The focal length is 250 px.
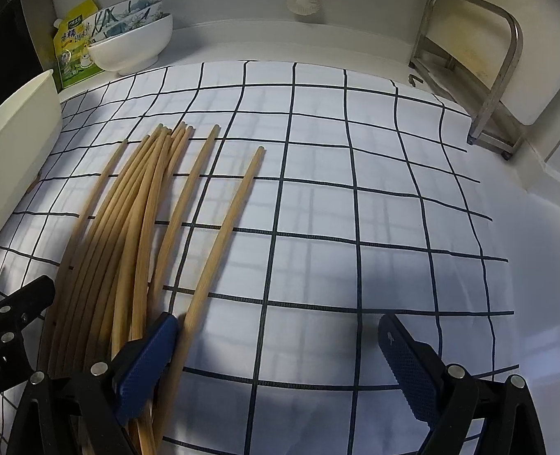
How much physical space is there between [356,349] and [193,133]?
0.188m

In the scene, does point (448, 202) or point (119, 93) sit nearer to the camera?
point (448, 202)

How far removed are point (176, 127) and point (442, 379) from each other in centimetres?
22.9

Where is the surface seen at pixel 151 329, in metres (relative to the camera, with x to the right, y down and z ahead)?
(-0.052, 0.040, 0.087)

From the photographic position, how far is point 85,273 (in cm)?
11.6

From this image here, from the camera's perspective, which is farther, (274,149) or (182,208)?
(274,149)

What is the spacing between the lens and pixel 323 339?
0.355 ft

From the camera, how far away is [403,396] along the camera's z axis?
0.298 feet

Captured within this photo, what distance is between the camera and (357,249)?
0.133m

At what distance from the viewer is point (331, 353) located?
10.4 centimetres

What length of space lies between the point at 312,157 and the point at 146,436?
18.9 cm

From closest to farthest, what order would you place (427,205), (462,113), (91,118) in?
1. (427,205)
2. (462,113)
3. (91,118)

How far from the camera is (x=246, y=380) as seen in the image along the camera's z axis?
0.318 feet

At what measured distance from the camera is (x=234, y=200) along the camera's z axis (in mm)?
147

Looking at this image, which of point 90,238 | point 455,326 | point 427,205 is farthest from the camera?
point 427,205

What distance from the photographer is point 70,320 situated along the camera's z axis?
0.327 ft

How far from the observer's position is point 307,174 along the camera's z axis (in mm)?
161

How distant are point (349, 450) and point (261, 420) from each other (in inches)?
1.74

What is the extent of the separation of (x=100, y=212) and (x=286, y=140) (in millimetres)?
141

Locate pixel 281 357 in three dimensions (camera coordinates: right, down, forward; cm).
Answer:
(0.1, 5.8, 10.4)

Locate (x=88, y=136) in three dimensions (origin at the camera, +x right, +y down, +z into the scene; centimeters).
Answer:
(-19.7, -10.1, 19.4)

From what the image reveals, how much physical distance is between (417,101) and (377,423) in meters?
0.243

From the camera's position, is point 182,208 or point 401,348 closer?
point 401,348
